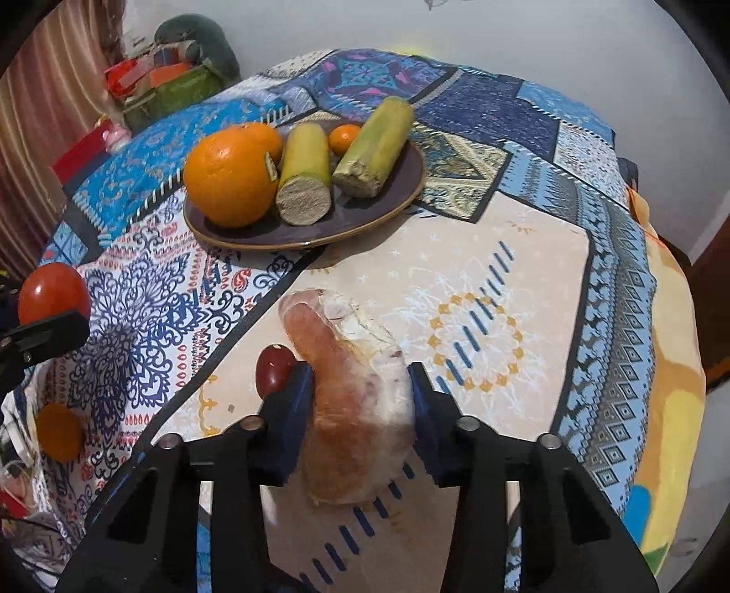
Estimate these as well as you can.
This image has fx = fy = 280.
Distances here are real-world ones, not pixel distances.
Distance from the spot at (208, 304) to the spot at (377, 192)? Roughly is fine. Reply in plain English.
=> It comes to 129 mm.
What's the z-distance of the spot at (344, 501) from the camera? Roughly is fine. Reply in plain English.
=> The camera is 86 mm from the spot at (344, 501).
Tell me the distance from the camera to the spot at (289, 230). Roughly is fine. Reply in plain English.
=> 171 mm or so.
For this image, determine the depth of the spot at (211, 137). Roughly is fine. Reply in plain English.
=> Estimated at 137 mm.
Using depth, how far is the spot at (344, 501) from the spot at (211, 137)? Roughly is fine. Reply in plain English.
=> It comes to 202 mm.
